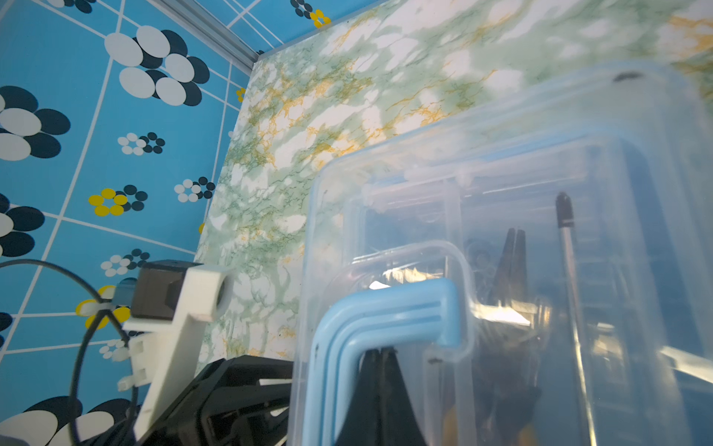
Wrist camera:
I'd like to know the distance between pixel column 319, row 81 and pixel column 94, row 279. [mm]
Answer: 508 millimeters
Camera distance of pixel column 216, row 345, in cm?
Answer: 37.3 centimeters
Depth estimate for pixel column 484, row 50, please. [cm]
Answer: 23.6 centimeters
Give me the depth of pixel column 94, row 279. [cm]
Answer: 43.7 centimeters
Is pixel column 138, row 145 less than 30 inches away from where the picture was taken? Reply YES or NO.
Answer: YES
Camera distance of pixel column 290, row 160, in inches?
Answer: 14.7 inches
